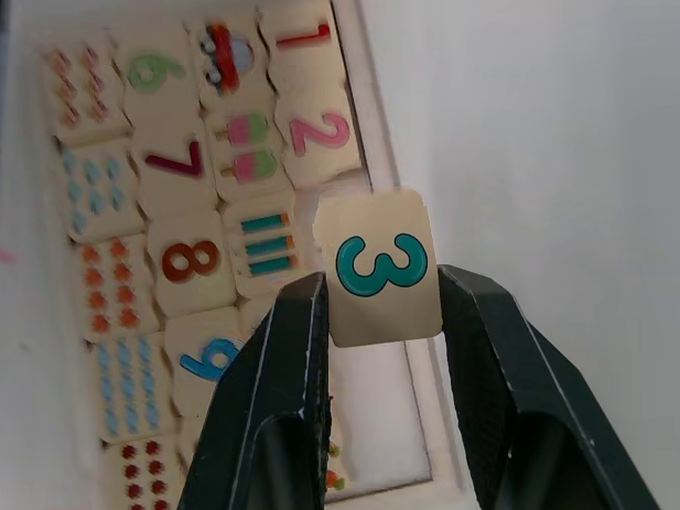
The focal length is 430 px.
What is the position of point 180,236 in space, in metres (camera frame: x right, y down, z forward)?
(-0.058, -0.007, 0.154)

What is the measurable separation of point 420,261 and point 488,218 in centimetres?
7.5

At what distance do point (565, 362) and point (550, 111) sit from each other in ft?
0.426

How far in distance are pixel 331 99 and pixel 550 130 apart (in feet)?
0.278

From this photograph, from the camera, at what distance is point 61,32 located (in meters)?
0.163

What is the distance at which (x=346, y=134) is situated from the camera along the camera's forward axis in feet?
0.520

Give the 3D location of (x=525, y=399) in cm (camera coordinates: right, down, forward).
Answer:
(2.6, 2.0, 6.0)

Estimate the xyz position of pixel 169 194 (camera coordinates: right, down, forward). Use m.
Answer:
(-0.062, -0.022, 0.155)

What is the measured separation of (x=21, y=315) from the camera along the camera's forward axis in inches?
6.13

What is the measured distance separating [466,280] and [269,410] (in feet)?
0.163

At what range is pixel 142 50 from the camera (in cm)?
16.1

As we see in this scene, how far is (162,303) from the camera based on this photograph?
152 millimetres

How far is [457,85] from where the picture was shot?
16.4 cm

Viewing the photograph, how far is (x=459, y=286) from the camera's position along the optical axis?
0.087 metres

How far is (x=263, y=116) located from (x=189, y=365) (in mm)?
94

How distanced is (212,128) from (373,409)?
0.117 m

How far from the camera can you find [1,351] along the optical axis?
15.5 centimetres

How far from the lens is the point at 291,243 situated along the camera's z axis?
15.4 cm
